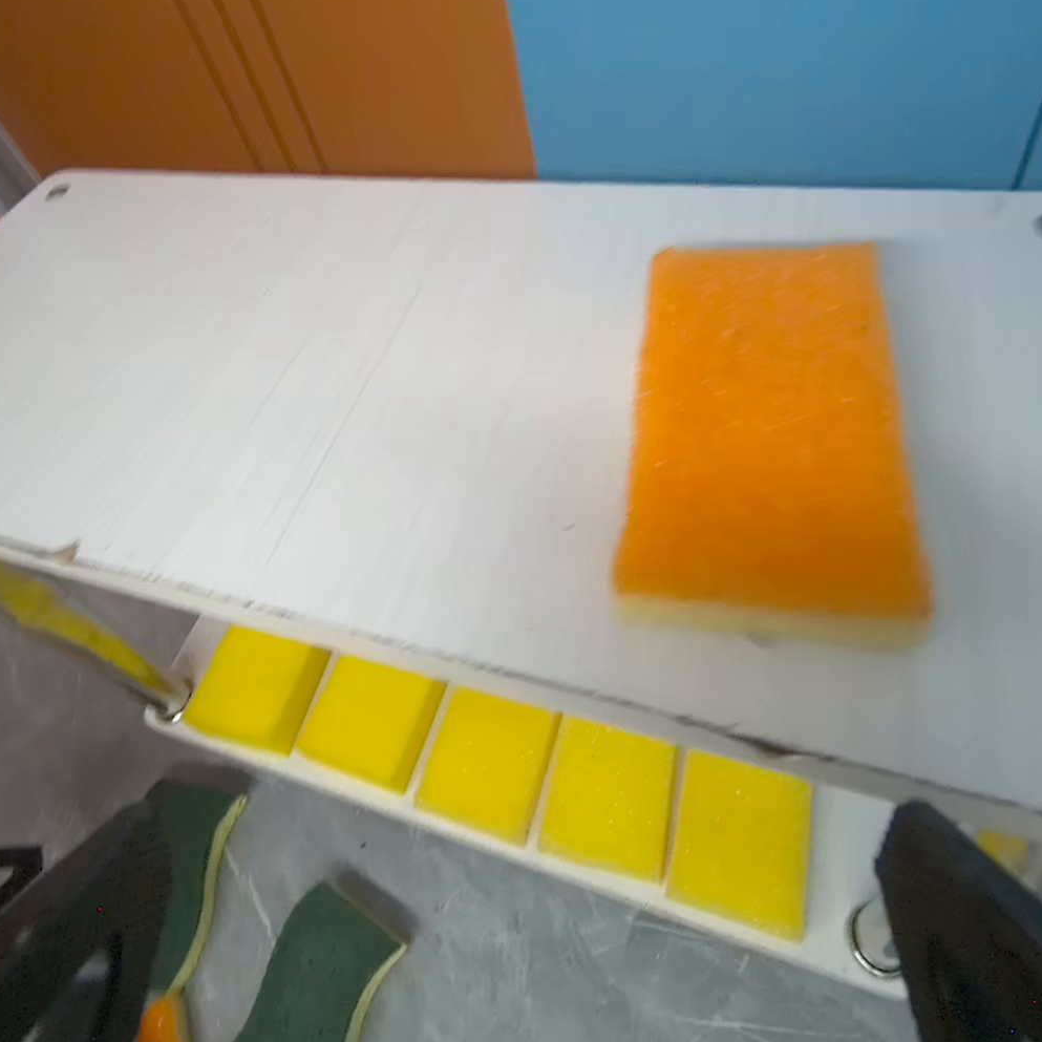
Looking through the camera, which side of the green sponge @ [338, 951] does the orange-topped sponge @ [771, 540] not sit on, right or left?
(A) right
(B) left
(B) left
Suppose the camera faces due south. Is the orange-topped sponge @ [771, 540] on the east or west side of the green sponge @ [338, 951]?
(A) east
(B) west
(B) west
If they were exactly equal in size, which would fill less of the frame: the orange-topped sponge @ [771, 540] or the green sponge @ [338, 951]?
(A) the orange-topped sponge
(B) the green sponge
(B) the green sponge
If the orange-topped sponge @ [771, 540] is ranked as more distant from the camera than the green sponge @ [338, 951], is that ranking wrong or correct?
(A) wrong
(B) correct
(A) wrong
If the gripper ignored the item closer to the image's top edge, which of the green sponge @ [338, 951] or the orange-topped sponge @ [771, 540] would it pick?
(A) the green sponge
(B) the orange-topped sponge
(A) the green sponge
